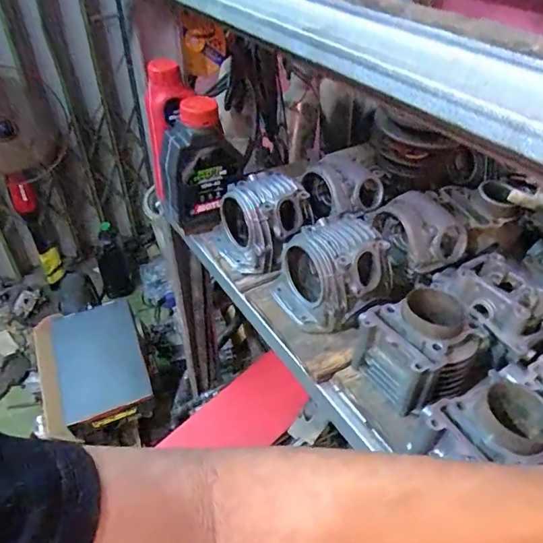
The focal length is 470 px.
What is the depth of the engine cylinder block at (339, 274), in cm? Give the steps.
Edge pixels: (273, 287), (392, 287)
Physical size ≈ 15.2 cm
Size in the image = 392 − 273 = 119 px
Depth = focal length × physical size / size in the image = 470 × 15.2 / 119 = 60.0 cm
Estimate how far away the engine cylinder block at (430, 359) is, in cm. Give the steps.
Edge pixels: (381, 305), (458, 395)
Physical size ≈ 13.1 cm
Size in the image = √((458 − 381)² + (395 − 305)²) = 118 px
Depth = focal length × physical size / size in the image = 470 × 13.1 / 118 = 52.2 cm
